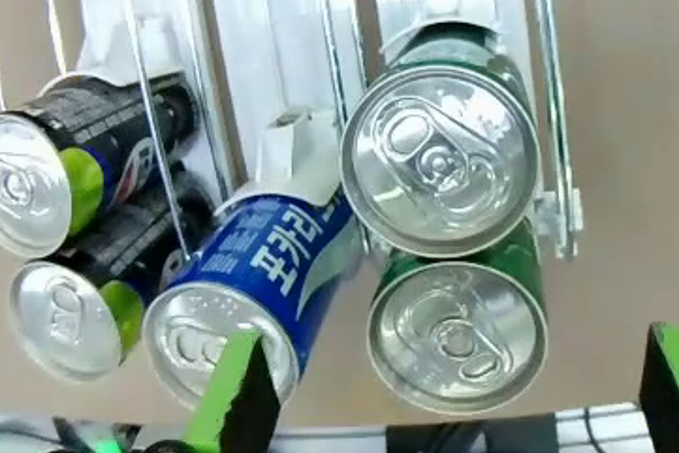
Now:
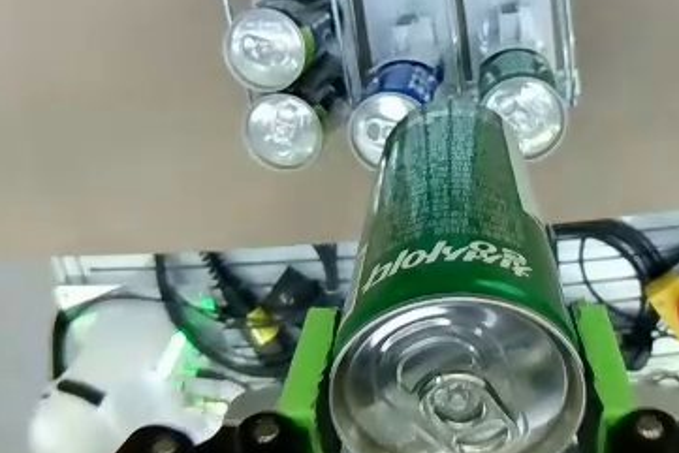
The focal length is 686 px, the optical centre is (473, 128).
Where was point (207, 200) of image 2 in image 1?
hidden
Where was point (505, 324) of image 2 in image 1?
moved
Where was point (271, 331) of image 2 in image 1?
out of view
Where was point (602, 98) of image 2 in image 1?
[617, 233]
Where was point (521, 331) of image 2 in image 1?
moved
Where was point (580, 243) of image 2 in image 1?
hidden
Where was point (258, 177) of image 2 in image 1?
hidden
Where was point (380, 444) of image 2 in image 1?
moved
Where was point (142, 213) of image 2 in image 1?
out of view
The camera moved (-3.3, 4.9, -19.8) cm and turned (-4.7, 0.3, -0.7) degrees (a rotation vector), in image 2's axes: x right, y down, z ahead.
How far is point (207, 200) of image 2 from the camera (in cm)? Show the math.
Same point in image 1: hidden, so can't triangulate
Depth by eye ~ 57.1 cm
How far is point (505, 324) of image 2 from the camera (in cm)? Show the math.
Same point in image 1: it moved, so can't triangulate
Depth by eye ~ 11.2 cm
